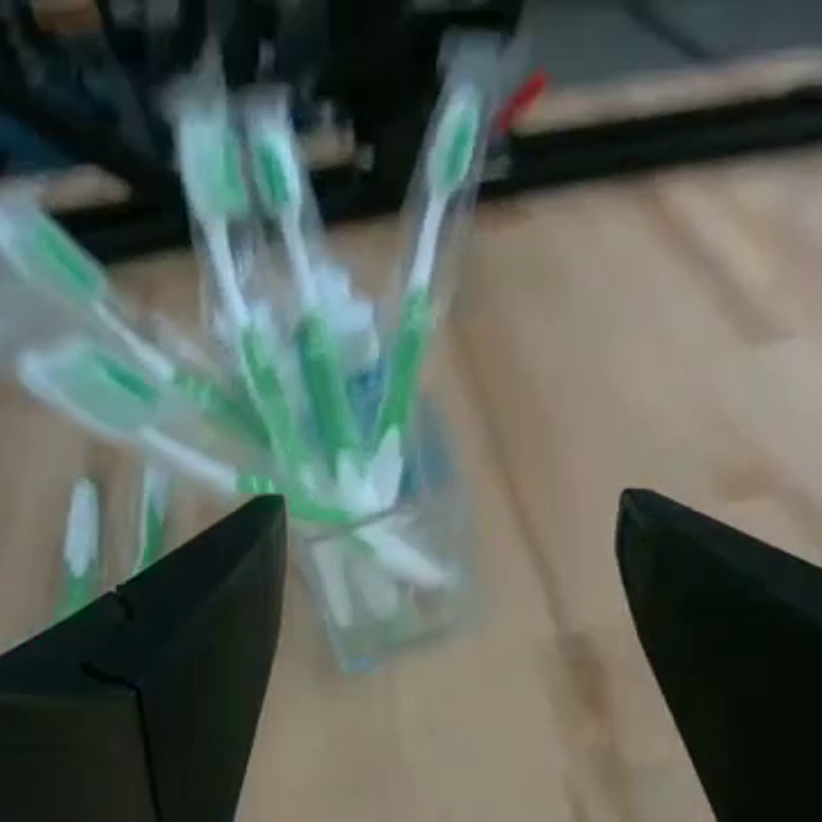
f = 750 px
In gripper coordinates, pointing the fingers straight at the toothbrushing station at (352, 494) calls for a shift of 2.4 cm left and 5.4 cm down.
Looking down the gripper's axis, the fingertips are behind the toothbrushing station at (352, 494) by 11.7 cm.
